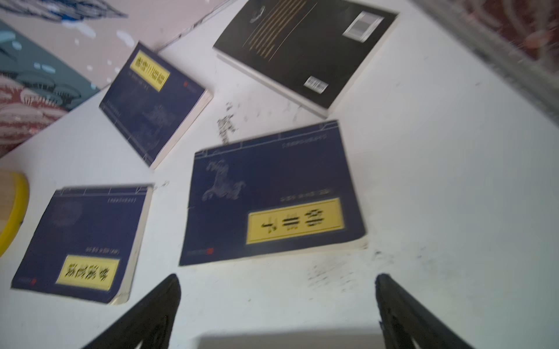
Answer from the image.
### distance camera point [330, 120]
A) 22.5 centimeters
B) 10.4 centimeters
A) 22.5 centimeters

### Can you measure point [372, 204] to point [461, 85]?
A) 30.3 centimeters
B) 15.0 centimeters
B) 15.0 centimeters

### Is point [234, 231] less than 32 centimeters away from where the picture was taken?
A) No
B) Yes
B) Yes

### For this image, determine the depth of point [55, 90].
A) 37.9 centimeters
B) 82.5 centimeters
A) 37.9 centimeters

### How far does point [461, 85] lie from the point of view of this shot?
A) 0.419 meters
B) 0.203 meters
B) 0.203 meters

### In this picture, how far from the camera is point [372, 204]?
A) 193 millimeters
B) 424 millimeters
A) 193 millimeters

